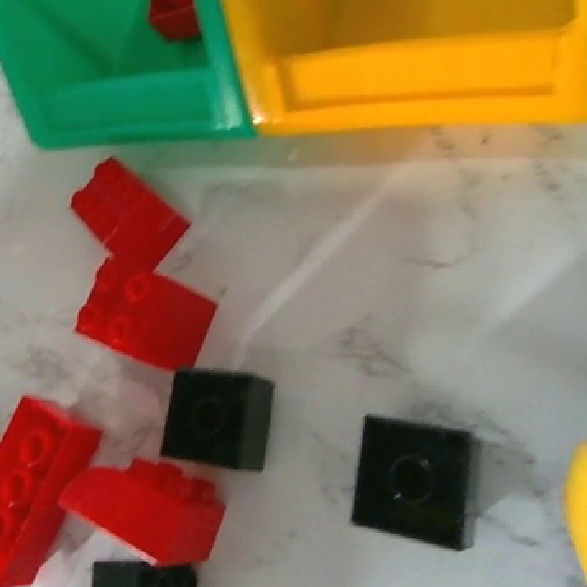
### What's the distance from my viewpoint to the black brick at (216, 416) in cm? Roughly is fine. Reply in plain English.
The depth of the black brick at (216, 416) is 22 centimetres.

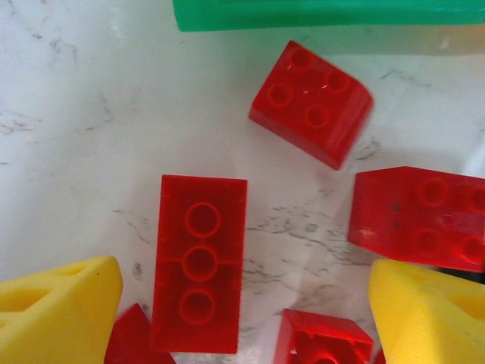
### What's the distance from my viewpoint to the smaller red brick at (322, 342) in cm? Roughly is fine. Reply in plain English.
The depth of the smaller red brick at (322, 342) is 11 centimetres.

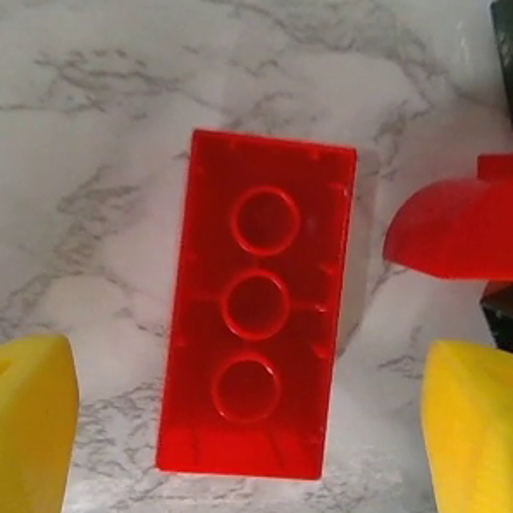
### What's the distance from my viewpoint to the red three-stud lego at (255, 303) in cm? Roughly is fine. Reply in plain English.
The depth of the red three-stud lego at (255, 303) is 13 centimetres.

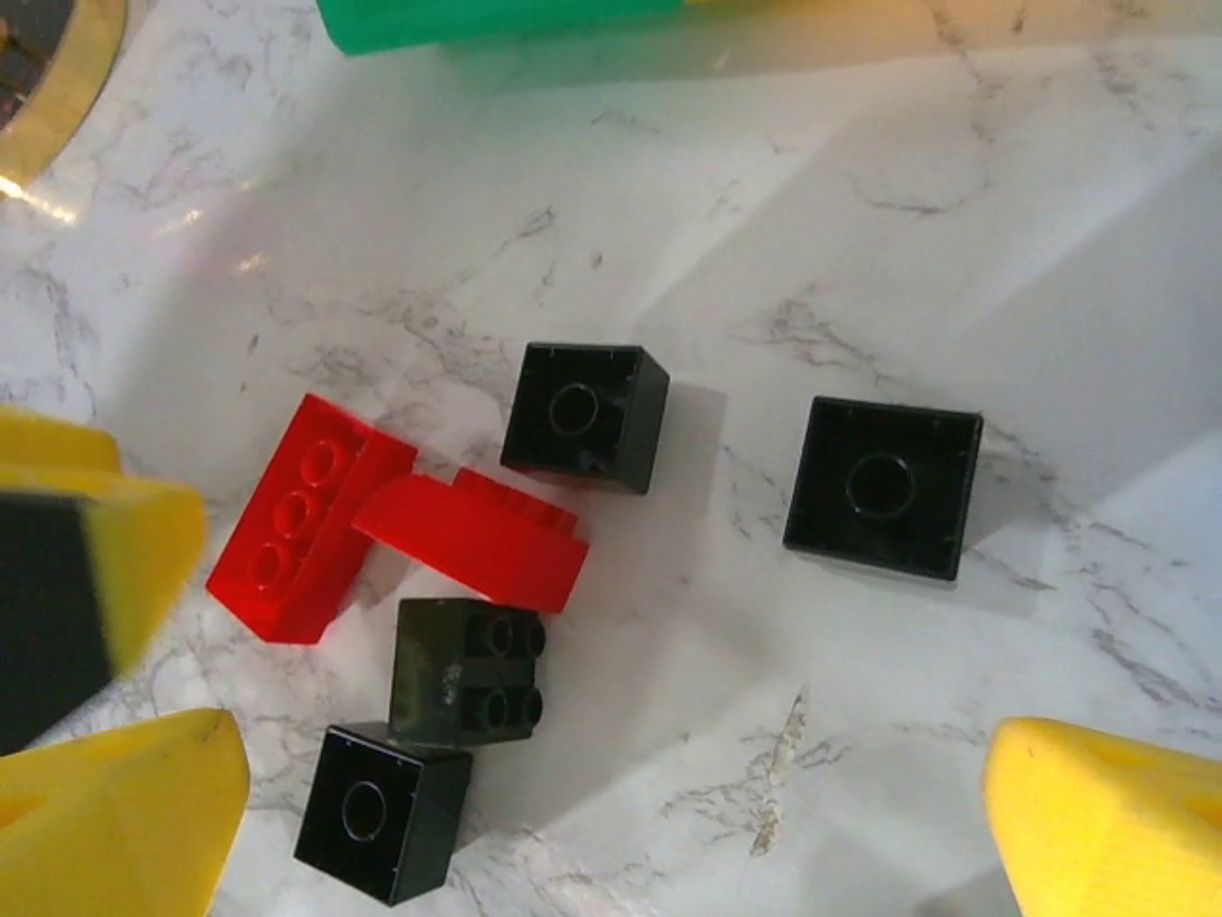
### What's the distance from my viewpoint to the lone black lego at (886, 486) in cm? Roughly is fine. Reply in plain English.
The depth of the lone black lego at (886, 486) is 14 centimetres.

